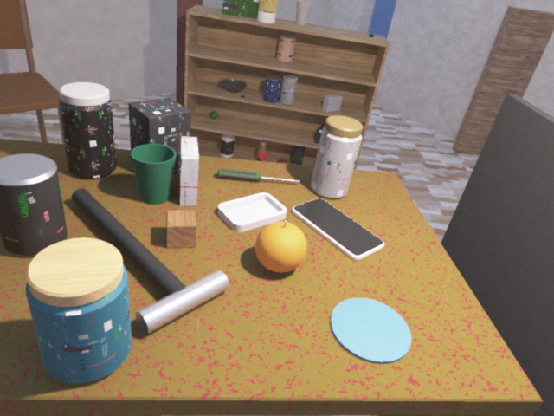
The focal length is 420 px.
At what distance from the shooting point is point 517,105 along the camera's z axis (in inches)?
30.93

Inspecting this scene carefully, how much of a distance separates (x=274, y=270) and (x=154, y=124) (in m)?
0.311

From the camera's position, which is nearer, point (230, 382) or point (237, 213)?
point (230, 382)

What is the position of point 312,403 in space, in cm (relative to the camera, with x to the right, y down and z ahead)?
(3.6, 19.6, 42.6)

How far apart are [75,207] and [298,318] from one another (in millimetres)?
371

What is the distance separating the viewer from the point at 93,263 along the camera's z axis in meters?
0.373

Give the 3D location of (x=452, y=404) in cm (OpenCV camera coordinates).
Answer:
(18.5, 20.7, 44.9)

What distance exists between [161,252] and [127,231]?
5.2cm

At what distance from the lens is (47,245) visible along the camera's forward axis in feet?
1.744

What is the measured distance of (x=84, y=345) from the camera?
371 millimetres

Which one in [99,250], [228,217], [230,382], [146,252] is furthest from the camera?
[228,217]

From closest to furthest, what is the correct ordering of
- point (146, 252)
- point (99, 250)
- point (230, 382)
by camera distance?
point (99, 250), point (230, 382), point (146, 252)

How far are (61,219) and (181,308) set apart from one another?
0.205m

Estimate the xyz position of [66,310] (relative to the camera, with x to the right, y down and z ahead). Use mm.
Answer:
(-173, 84, 348)

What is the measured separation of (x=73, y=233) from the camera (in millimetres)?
581

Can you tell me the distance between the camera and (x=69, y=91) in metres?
0.635

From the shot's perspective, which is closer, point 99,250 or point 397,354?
point 99,250

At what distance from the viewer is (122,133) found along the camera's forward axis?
8.740 feet

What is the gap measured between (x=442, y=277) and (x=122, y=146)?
2.268m

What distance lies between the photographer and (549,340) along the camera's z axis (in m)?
0.674

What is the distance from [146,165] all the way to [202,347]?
287mm

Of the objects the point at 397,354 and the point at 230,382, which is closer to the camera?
the point at 230,382

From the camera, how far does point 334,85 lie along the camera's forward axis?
2064mm
